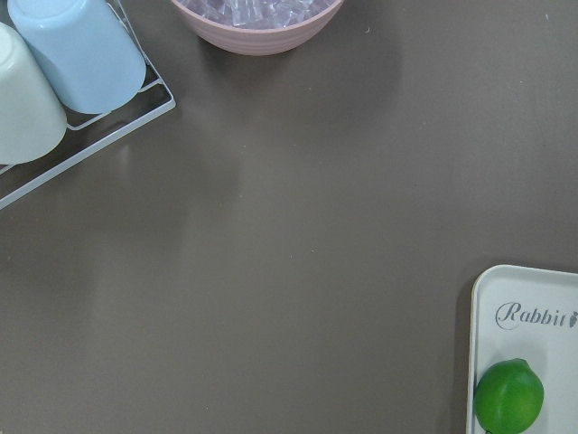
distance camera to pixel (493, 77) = 458 mm.
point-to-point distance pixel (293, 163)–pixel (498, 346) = 268 mm.
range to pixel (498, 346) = 406 mm.
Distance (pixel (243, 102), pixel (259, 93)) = 20 mm.
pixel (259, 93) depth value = 432 mm.
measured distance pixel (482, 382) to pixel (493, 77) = 318 mm.
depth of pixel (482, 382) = 392 mm.
